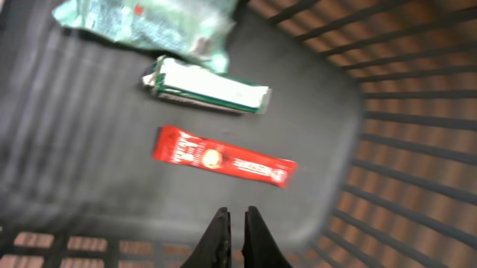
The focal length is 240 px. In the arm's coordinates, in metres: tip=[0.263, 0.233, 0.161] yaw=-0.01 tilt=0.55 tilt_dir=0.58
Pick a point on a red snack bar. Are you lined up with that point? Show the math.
Red snack bar: pixel (182, 149)
Spot straight below the gripper: (168, 150)
Gap right in the image ≈ 0.012 m
Gap up in the image ≈ 0.000 m
Image right, in the arm's axes = (cos(yaw), sin(yaw)) = (cos(-0.01), sin(-0.01)) = (1.000, -0.010)
Image up, in the arm's axes = (-sin(yaw), cos(yaw)) = (0.010, 1.000)
Move = gap right × image right + gap up × image up = 0.012 × (1.000, -0.010) + 0.000 × (0.010, 1.000) = (0.012, 0.000) m
Target = tip + move = (0.263, 0.233) + (0.012, 0.000) = (0.275, 0.233) m
Length of the move = √(0.012² + 0.000²) = 0.012 m
Lined up (within 0.02 m)? 0.012 < 0.02, so yes
